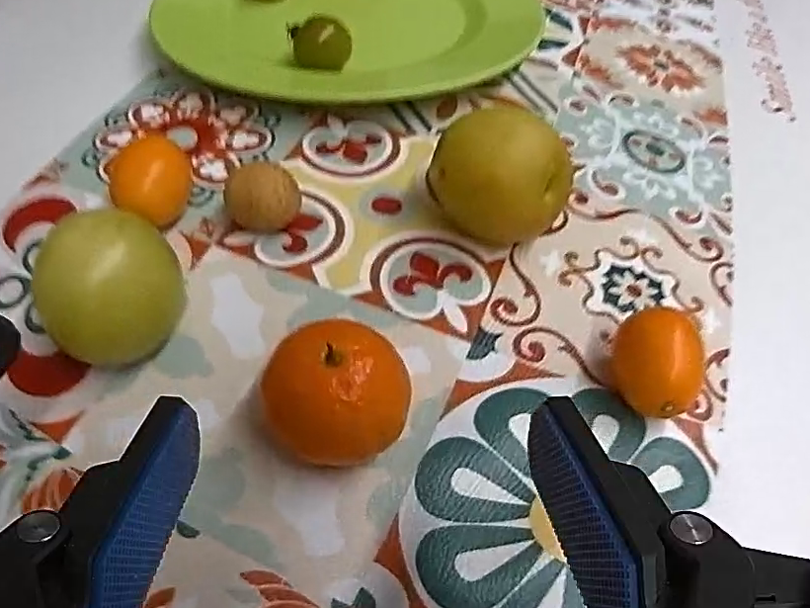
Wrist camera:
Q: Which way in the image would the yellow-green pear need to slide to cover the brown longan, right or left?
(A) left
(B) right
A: (A)
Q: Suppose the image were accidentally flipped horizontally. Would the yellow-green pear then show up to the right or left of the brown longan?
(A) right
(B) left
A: (B)
